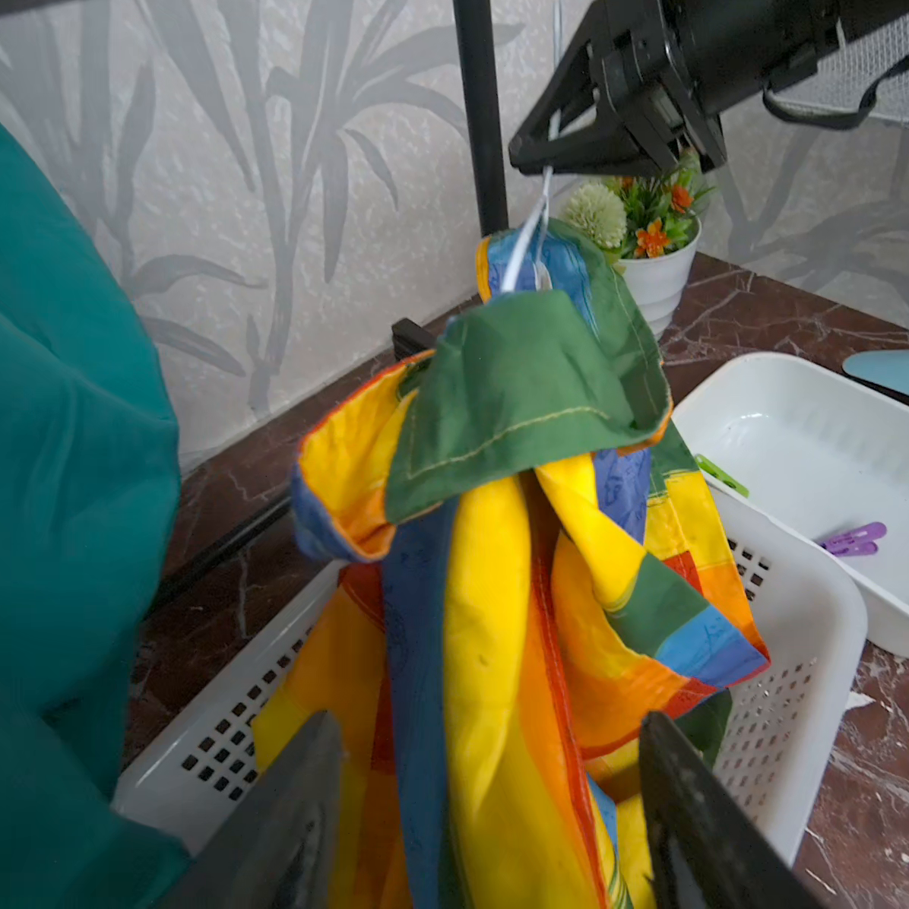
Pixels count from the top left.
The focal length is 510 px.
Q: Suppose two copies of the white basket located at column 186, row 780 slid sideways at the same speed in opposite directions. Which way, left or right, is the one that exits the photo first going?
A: left
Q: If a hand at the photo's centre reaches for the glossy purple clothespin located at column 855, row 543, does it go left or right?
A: right
